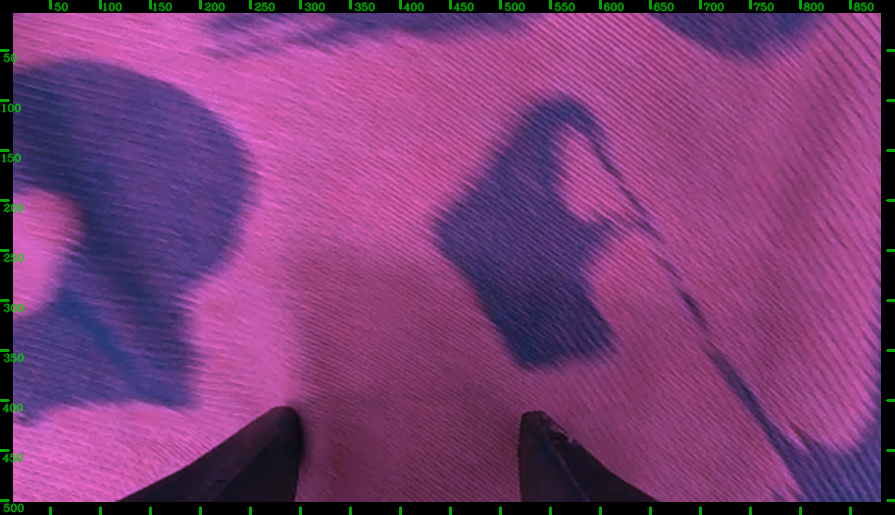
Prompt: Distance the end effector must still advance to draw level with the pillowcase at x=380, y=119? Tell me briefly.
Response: It's 3.0 cm.

